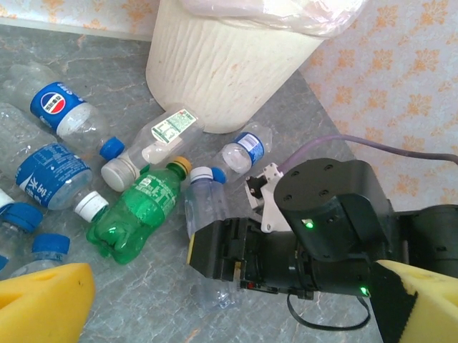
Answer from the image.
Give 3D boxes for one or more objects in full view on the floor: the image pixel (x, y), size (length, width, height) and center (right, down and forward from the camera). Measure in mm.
1. green plastic bottle: [122, 232]; [157, 57, 61]; [-101, 41, 354] mm

